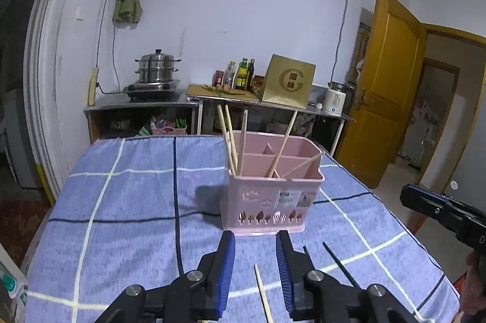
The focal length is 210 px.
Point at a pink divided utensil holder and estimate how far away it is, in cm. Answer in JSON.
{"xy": [273, 197], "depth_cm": 29.9}
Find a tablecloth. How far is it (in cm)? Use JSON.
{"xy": [125, 217], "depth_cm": 29.6}
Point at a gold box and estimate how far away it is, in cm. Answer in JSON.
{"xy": [288, 81], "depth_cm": 113.5}
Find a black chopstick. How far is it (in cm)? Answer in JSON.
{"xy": [340, 266], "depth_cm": 29.8}
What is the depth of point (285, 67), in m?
1.081
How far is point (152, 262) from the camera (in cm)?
24.3
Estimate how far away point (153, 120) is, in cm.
111.4
